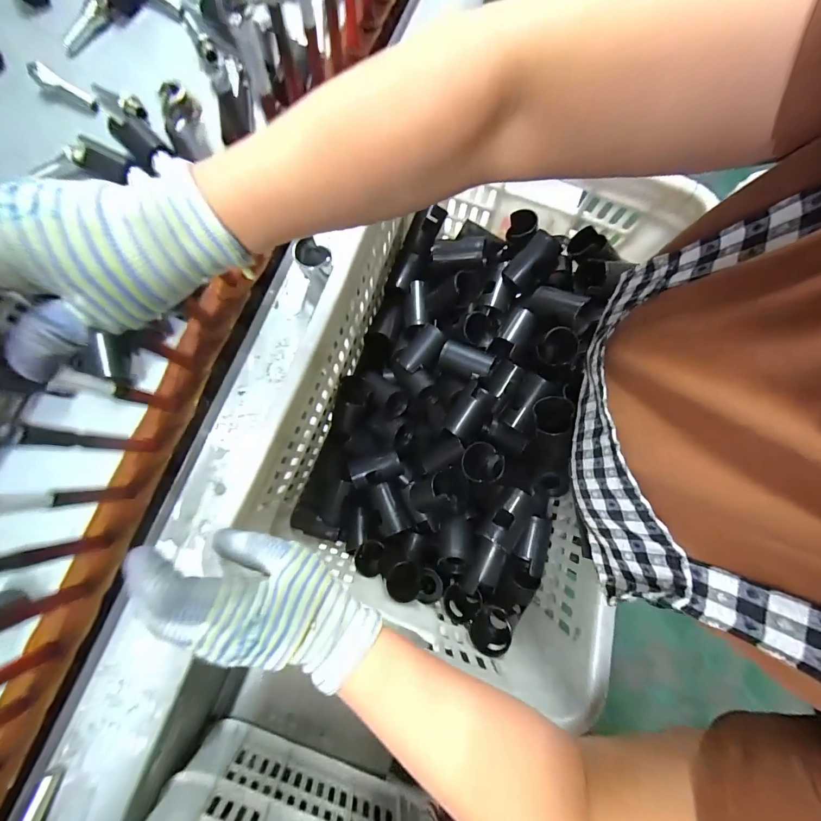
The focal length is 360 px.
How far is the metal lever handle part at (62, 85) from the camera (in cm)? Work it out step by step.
Endpoints: (26, 66), (98, 112)
Real span ≈ 10.6 cm
Span in pixels = sqrt((98 - 26)^2 + (112 - 66)^2) = 85 px
Depth = focal length * real span / span in pixels = 360 * 10.6 / 85 = 44.9 cm
